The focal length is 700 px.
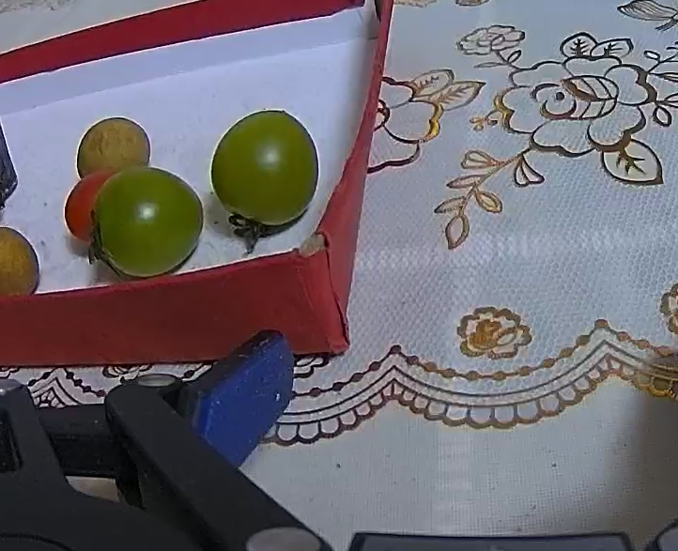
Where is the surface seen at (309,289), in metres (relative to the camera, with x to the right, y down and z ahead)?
(-0.007, 0.003, 0.165)

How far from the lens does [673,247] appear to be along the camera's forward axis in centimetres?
17.5

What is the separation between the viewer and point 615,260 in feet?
0.58

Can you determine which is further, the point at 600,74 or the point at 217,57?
the point at 217,57

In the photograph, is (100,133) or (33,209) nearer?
(100,133)

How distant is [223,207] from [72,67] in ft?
0.52

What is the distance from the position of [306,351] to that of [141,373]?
50mm

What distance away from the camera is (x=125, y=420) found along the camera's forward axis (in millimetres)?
88

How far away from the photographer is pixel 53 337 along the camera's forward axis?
186mm

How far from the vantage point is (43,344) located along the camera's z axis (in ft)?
0.62

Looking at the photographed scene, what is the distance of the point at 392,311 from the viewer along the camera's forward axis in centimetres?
18.7

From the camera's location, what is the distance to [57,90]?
34.1cm

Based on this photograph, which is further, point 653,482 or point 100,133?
point 100,133

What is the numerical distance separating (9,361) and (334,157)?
5.14 inches

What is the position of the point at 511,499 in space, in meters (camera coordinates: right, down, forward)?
(0.034, 0.047, 0.138)

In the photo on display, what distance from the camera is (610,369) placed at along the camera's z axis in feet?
0.50

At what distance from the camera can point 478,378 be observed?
164mm

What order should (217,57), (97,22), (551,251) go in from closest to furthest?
1. (551,251)
2. (217,57)
3. (97,22)

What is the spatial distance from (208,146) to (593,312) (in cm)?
16.6

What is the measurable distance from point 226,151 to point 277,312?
63 millimetres

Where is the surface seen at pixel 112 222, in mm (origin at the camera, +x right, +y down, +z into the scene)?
(-69, -14, 204)

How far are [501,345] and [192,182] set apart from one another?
0.14 meters

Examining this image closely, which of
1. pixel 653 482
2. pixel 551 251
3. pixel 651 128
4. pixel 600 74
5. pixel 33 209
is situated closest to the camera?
pixel 653 482
